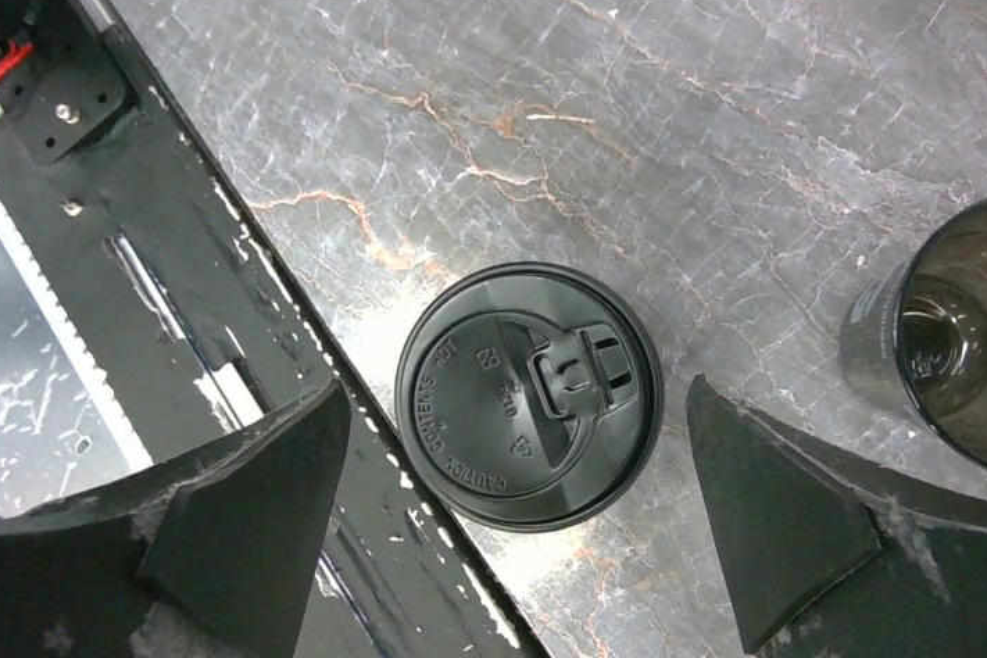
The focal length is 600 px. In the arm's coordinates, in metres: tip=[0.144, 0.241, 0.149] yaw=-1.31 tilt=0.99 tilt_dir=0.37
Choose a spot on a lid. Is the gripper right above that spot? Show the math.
Lid: pixel (528, 379)
Going straight down, the gripper lands at: (539, 392)
Error right in the image ~ -0.004 m
Error up in the image ~ 0.004 m
Image right, in the arm's axes = (cos(yaw), sin(yaw)) = (cos(-1.31), sin(-1.31)) = (0.258, -0.966)
Image up, in the arm's axes = (-sin(yaw), cos(yaw)) = (0.966, 0.258)
Move = error right * image right + error up * image up = -0.004 * (0.258, -0.966) + 0.004 * (0.966, 0.258) = (0.003, 0.005) m
New position = tip + move = (0.144, 0.241) + (0.003, 0.005) = (0.147, 0.246) m
Length of the move = sqrt(0.003**2 + 0.005**2) = 0.006 m
Lined up (within 0.02 m)? 0.006 < 0.02, so yes
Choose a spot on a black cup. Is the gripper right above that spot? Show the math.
Black cup: pixel (977, 335)
Going straight down, the gripper lands at: (539, 392)
Error right in the image ~ 0.178 m
Error up in the image ~ 0.024 m
Image right, in the arm's axes = (cos(yaw), sin(yaw)) = (cos(-1.31), sin(-1.31)) = (0.258, -0.966)
Image up, in the arm's axes = (-sin(yaw), cos(yaw)) = (0.966, 0.258)
Move = error right * image right + error up * image up = 0.178 * (0.258, -0.966) + 0.024 * (0.966, 0.258) = (0.069, -0.166) m
New position = tip + move = (0.144, 0.241) + (0.069, -0.166) = (0.213, 0.075) m
Length of the move = sqrt(0.069**2 + (-0.166)**2) = 0.180 m
Lined up (within 0.02 m)? 0.180 >= 0.02, so no
